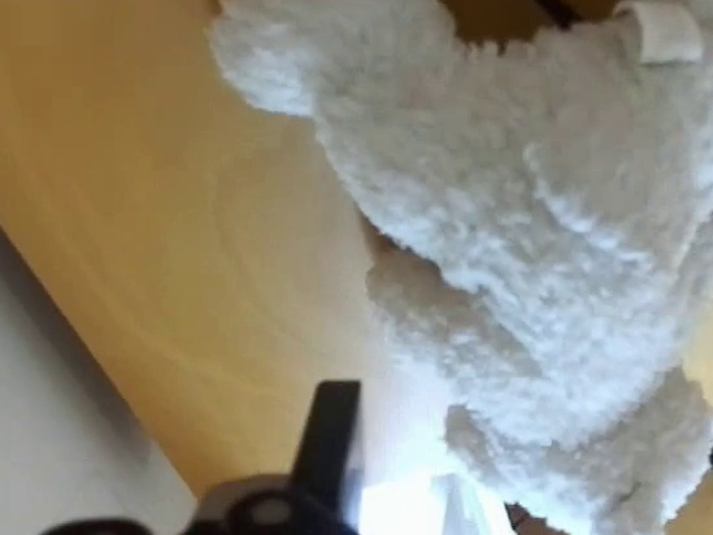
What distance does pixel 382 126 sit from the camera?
203mm

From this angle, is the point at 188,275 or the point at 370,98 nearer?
the point at 370,98

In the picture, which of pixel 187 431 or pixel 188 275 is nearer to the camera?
pixel 188 275

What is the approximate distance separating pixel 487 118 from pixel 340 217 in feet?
0.34

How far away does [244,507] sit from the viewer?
0.376 feet

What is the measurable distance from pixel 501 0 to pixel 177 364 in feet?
0.55

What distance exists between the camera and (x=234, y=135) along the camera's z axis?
0.875ft

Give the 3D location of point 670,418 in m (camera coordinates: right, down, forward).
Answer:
(0.084, 0.041, 0.248)

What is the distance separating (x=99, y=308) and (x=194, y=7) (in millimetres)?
113

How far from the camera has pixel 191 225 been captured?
0.29 m

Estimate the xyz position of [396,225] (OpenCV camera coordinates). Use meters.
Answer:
(0.009, -0.009, 0.211)

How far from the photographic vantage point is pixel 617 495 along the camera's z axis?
254mm

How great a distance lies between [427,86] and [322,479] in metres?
0.10

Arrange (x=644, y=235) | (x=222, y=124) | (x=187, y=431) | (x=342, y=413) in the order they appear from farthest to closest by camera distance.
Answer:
(x=187, y=431)
(x=222, y=124)
(x=644, y=235)
(x=342, y=413)

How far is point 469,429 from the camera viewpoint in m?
0.28

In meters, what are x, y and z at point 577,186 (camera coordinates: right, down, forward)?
(0.042, -0.016, 0.180)

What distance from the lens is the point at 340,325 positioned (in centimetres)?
31.8

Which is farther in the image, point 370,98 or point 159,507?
point 159,507

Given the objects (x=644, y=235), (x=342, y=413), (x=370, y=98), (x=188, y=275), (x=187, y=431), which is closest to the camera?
(x=342, y=413)

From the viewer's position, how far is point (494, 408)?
9.76 inches

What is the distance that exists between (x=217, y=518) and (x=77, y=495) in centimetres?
24.0

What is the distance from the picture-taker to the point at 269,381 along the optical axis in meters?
0.34

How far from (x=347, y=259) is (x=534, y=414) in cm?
8.5
